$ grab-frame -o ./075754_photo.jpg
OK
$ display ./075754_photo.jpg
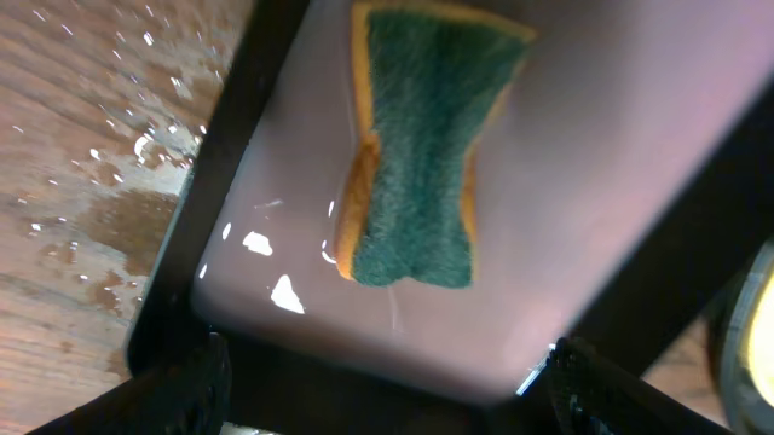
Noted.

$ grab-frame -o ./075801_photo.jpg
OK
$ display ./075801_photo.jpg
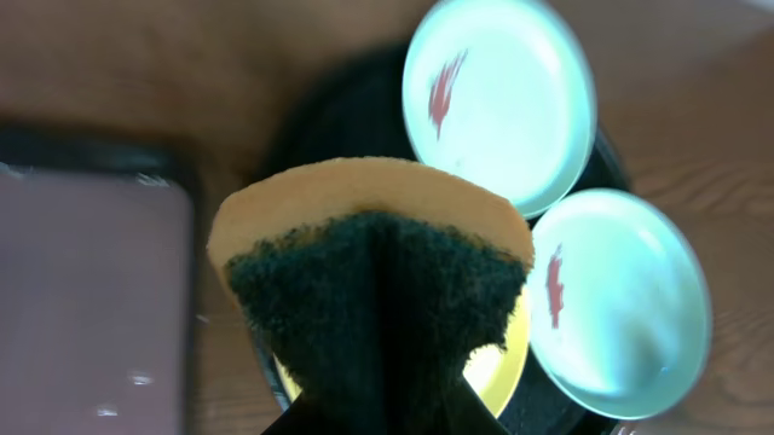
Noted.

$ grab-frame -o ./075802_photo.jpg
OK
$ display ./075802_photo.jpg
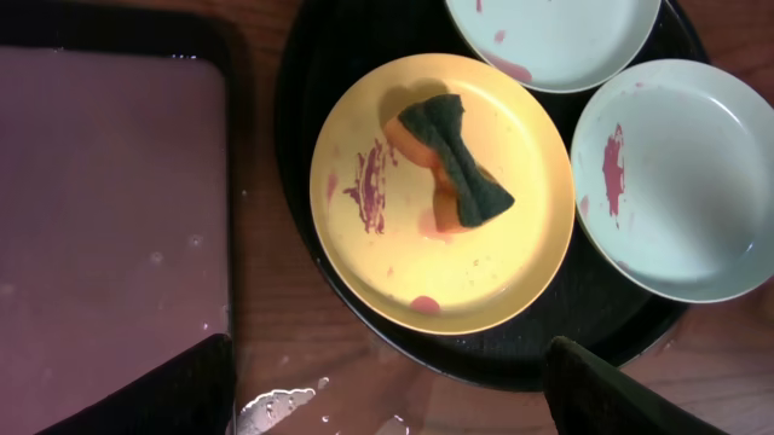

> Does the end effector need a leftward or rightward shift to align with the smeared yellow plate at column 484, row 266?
Going by the photo, right.
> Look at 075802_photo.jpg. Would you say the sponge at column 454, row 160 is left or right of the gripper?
That's right.
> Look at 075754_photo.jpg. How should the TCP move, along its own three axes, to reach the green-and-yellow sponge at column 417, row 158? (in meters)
You'd move 0.010 m right, 0.032 m up and 0.056 m forward.
